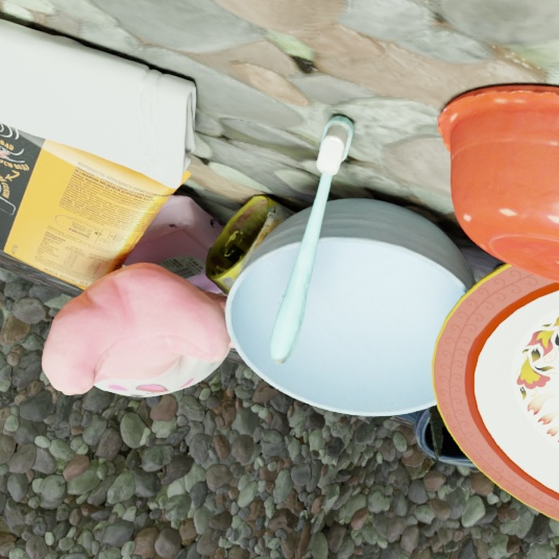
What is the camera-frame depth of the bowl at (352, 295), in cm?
56.9
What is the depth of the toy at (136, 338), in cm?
70.1
